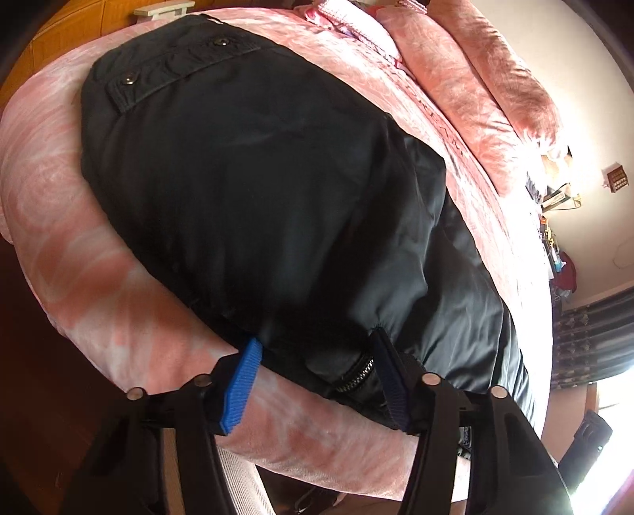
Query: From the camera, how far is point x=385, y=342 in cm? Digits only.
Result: 10.3
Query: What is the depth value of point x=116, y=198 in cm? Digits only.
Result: 8.7
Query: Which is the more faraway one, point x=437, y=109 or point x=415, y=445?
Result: point x=437, y=109
